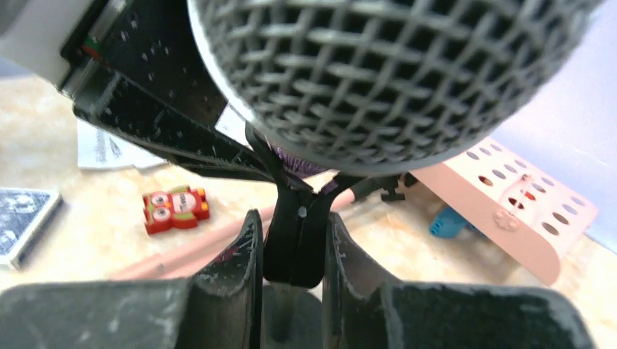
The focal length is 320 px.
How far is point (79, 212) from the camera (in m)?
0.356
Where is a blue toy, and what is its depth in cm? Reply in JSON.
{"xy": [445, 222], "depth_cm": 39.4}
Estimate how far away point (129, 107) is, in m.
0.124
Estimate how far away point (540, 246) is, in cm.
28.1
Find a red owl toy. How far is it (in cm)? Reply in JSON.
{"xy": [174, 209], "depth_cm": 35.8}
